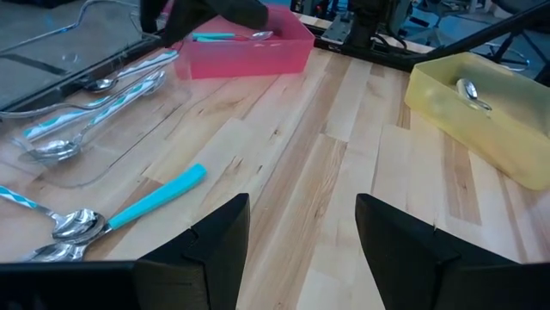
Question: On a centred gripper, which side is a bumper pad against the teal handle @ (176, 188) least needed, left or right?
Answer: right

Question: Suppose another picture is butted against this photo's right edge. Is the teal handle nearer that shared border than the opposite edge?
Answer: no

